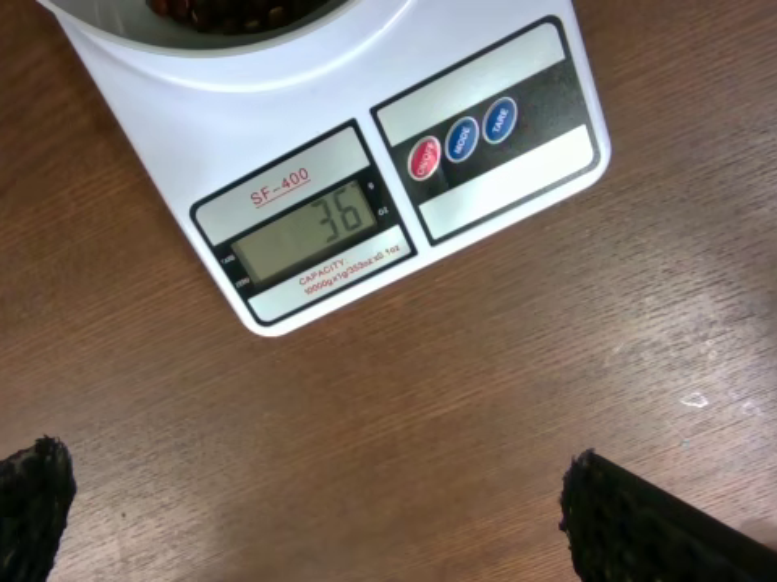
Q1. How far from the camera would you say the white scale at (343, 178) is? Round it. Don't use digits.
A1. nineteen centimetres

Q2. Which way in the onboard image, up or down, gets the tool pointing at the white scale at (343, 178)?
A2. up

